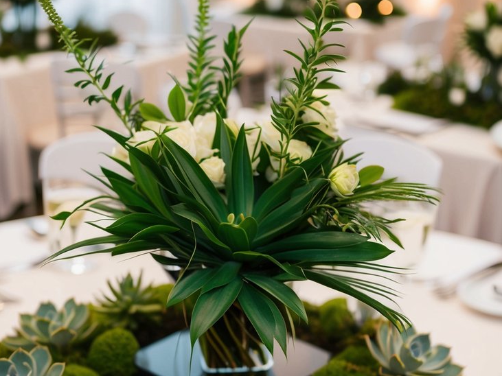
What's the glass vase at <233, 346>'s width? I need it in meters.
About 0.090 meters
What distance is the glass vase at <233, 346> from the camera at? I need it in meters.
About 1.421 meters
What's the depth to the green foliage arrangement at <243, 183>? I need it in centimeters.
About 132.2 centimeters
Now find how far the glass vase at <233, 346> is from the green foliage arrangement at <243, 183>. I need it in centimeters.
About 22.1 centimeters
